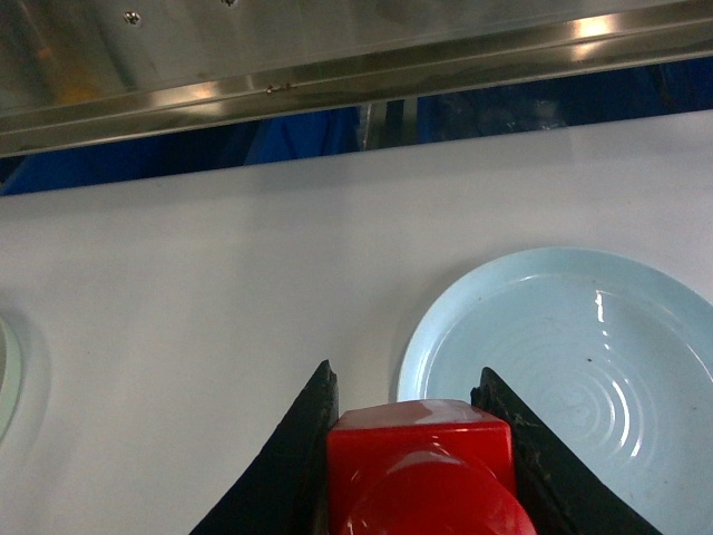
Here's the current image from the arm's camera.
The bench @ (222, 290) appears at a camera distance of 0.327 metres.
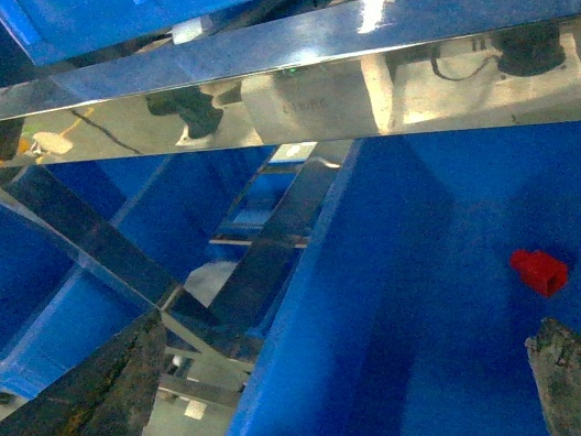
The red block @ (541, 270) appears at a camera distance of 0.478 metres.
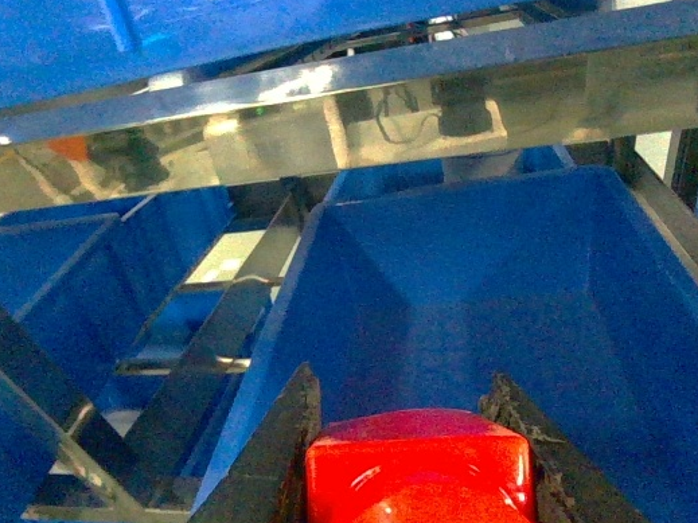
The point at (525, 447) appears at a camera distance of 0.075 metres.
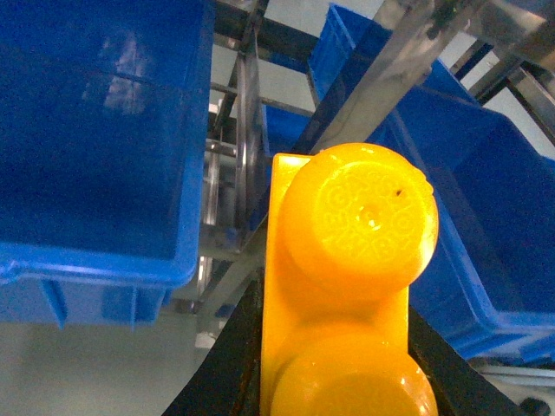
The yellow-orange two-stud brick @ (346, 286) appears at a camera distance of 0.063 metres.
